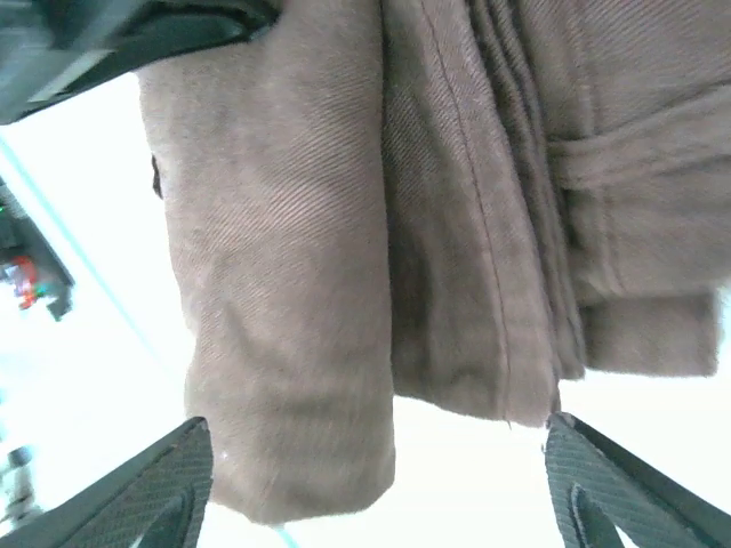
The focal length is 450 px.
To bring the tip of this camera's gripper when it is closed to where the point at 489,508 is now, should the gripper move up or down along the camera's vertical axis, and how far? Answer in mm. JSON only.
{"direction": "down", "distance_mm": 65}

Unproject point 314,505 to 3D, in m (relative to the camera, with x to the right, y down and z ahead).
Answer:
(-0.016, 0.065, 0.127)

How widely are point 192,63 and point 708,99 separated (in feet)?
0.47

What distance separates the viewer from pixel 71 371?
463 millimetres

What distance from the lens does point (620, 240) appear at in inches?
4.90

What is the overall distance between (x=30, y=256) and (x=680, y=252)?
50.4 centimetres

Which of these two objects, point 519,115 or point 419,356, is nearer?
point 519,115

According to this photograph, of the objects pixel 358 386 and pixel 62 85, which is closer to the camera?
pixel 62 85

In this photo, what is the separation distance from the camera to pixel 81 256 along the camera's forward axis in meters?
0.36

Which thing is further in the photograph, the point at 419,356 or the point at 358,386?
the point at 419,356

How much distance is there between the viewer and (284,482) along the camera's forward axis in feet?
0.41

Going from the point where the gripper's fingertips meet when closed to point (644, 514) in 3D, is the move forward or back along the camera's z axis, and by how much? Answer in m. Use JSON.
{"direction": "back", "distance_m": 0.033}

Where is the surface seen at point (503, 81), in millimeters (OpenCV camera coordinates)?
(36, -52, 121)

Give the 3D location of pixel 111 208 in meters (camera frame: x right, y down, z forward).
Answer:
(-0.181, -0.047, 0.311)

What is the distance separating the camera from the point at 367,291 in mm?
131

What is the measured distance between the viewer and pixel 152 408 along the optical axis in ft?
1.21

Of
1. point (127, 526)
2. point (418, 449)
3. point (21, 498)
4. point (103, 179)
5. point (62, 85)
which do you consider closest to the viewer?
point (127, 526)

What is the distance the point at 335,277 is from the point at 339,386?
0.102 ft

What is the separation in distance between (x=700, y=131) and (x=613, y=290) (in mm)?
46

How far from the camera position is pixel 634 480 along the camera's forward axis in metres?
0.07

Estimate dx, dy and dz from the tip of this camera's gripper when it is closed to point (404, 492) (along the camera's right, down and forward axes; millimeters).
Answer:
(15, 71, 124)

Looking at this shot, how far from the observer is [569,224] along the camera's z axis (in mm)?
132

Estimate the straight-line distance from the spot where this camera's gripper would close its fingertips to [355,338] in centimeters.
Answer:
3.8

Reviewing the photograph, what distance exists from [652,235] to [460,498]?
0.14m

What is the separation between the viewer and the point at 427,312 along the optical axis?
15.5 centimetres

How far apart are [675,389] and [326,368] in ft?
0.35

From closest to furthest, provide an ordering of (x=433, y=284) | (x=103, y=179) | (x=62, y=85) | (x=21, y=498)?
1. (x=62, y=85)
2. (x=433, y=284)
3. (x=103, y=179)
4. (x=21, y=498)
